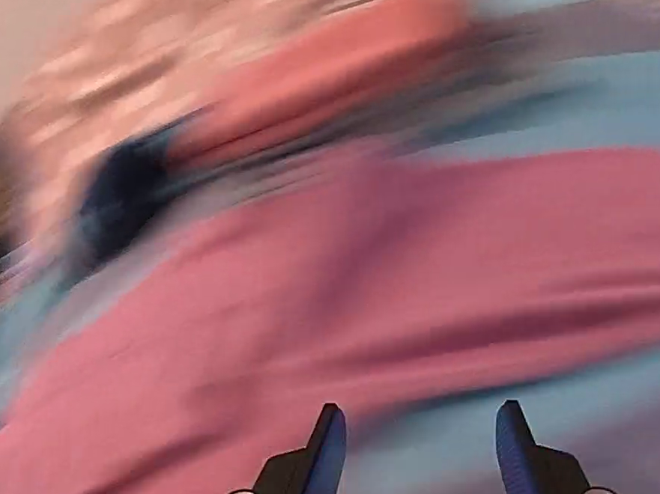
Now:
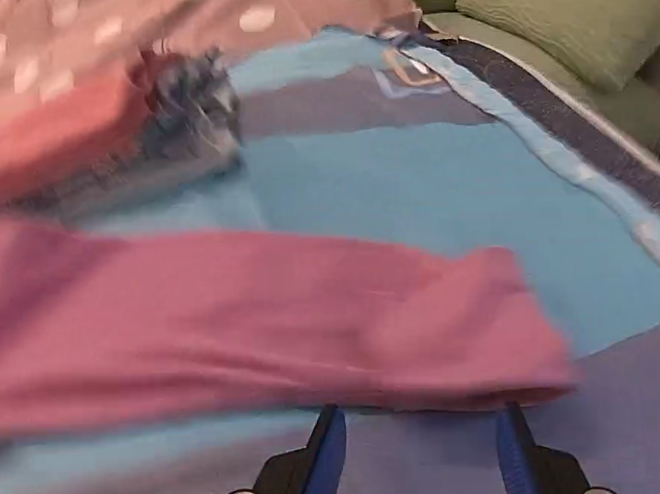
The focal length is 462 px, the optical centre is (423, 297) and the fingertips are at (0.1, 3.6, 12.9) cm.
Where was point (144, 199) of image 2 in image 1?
[454, 128]
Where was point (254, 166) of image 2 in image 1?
[551, 91]
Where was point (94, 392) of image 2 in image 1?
[522, 335]
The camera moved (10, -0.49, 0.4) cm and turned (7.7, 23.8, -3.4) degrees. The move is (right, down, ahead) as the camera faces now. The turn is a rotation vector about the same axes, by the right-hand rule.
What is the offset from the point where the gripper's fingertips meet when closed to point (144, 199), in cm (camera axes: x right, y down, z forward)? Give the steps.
In image 1: (454, 128)
Lens distortion: too large to triangulate
Depth: about 26.0 cm
Right of the camera: about -18.5 cm
Down from the camera: about -6.5 cm
Offset = (right, down, depth) - fingertips = (-18.5, -6.5, 26.0) - (0.1, 3.6, 12.9) = (-18.6, -10.1, 13.1) cm
Between the fingers? no
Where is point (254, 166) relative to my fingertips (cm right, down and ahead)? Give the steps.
In image 1: (551, 91)
Lens distortion: too large to triangulate
Depth: about 29.3 cm
Right of the camera: about -11.6 cm
Down from the camera: about -9.0 cm
Offset = (right, down, depth) - fingertips = (-11.6, -9.0, 29.3) - (0.1, 3.6, 12.9) = (-11.7, -12.6, 16.4) cm
Between the fingers? no
